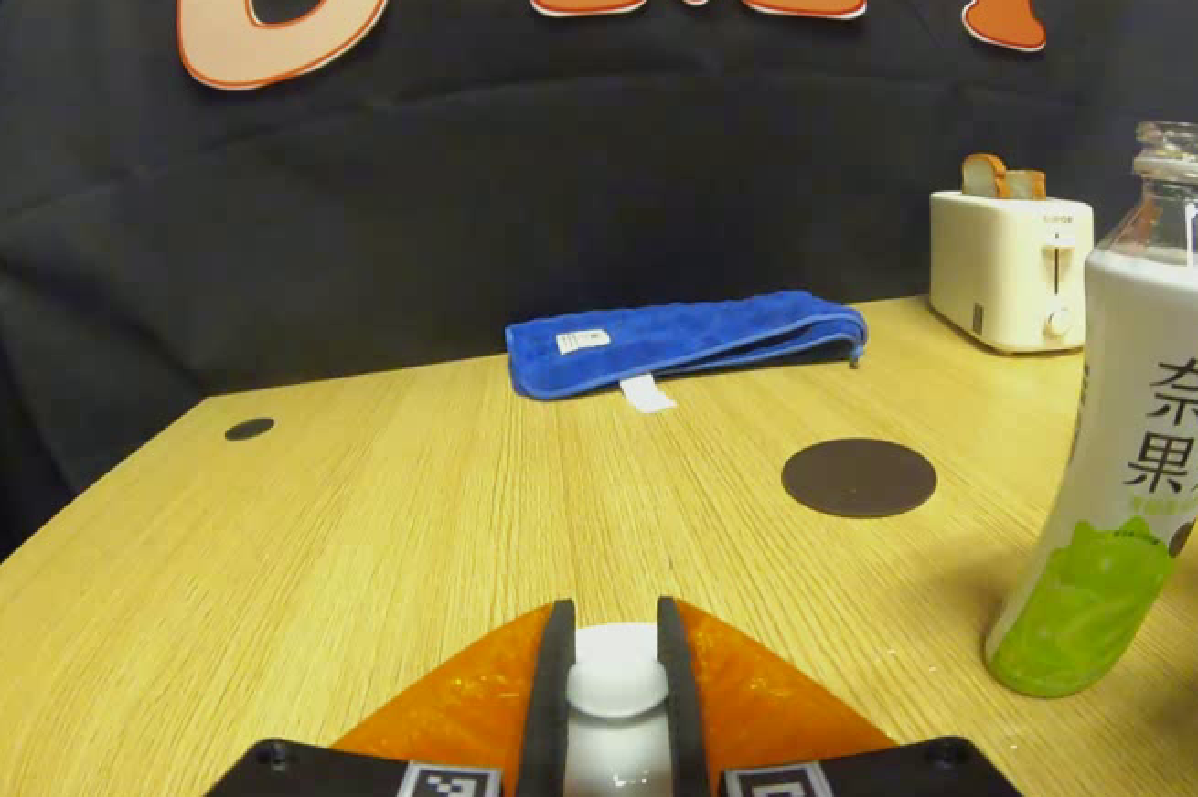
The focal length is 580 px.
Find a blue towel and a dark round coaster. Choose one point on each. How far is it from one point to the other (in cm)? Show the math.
Blue towel: at (668, 339), depth ≈ 59.4 cm
Dark round coaster: at (864, 479), depth ≈ 33.7 cm
Difference in the image plane ≈ 15.0 cm
Depth difference = 59.4 - 33.7 = 25.7 cm
Distance = sqrt(difference in the image plane^2 + depth difference^2) = sqrt(15.0^2 + 25.7^2) = 29.8 cm
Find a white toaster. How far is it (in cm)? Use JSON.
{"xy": [1010, 242], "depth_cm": 42.8}
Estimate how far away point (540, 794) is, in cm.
6.9
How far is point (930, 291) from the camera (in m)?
0.65
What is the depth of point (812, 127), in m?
0.55
